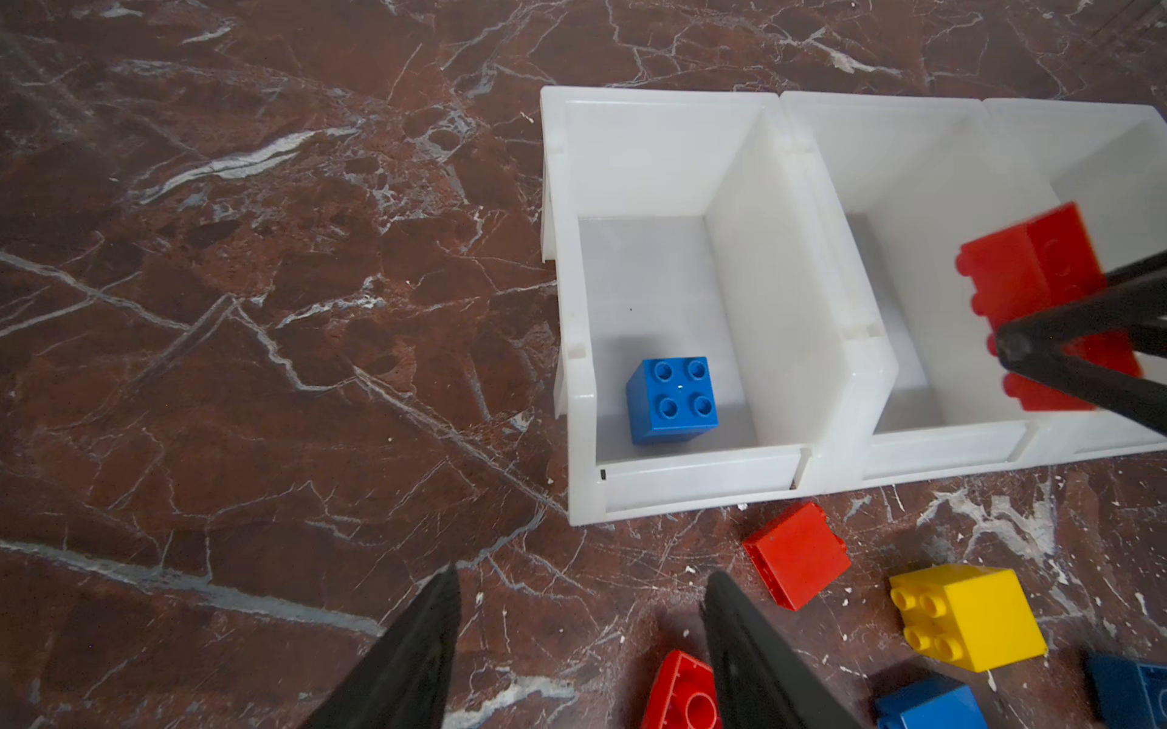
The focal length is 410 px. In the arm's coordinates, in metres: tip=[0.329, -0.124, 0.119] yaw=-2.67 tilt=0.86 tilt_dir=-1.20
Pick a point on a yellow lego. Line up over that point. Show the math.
Yellow lego: at (970, 624)
Going straight down, the gripper lands at: (550, 570)
Offset right in the image ≈ 0.185 m
Offset up in the image ≈ -0.021 m
Image right, in the arm's axes = (cos(yaw), sin(yaw)) = (cos(-2.67), sin(-2.67)) = (-0.891, -0.454)
Image up, in the arm's axes = (-sin(yaw), cos(yaw)) = (0.454, -0.891)
Move = offset right × image right + offset up × image up = 0.185 × (-0.891, -0.454) + (-0.021) × (0.454, -0.891) = (-0.174, -0.065) m
Goal = tip + move = (0.329, -0.124) + (-0.174, -0.065) = (0.155, -0.189) m
Distance to move = √((-0.174)² + (-0.065)²) = 0.186 m
Lined up before the move (within 0.02 m)? 0.186 ≥ 0.02, so no
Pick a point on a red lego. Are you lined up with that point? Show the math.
Red lego: at (796, 550)
Going straight down, the gripper lands at: (550, 570)
Offset right in the image ≈ 0.117 m
Offset up in the image ≈ 0.008 m
Image right, in the arm's axes = (cos(yaw), sin(yaw)) = (cos(-2.67), sin(-2.67)) = (-0.891, -0.454)
Image up, in the arm's axes = (-sin(yaw), cos(yaw)) = (0.454, -0.891)
Move = offset right × image right + offset up × image up = 0.117 × (-0.891, -0.454) + 0.008 × (0.454, -0.891) = (-0.101, -0.060) m
Goal = tip + move = (0.329, -0.124) + (-0.101, -0.060) = (0.228, -0.184) m
Distance to move = √((-0.101)² + (-0.060)²) = 0.117 m
Lined up (within 0.02 m)? 0.117 ≥ 0.02, so no
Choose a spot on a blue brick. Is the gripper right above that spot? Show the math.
Blue brick: at (930, 705)
Going straight down, the gripper lands at: (550, 570)
Offset right in the image ≈ 0.170 m
Offset up in the image ≈ -0.053 m
Image right, in the arm's axes = (cos(yaw), sin(yaw)) = (cos(-2.67), sin(-2.67)) = (-0.891, -0.454)
Image up, in the arm's axes = (-sin(yaw), cos(yaw)) = (0.454, -0.891)
Move = offset right × image right + offset up × image up = 0.170 × (-0.891, -0.454) + (-0.053) × (0.454, -0.891) = (-0.176, -0.030) m
Goal = tip + move = (0.329, -0.124) + (-0.176, -0.030) = (0.153, -0.154) m
Distance to move = √((-0.176)² + (-0.030)²) = 0.179 m
Lined up (within 0.02 m)? 0.179 ≥ 0.02, so no
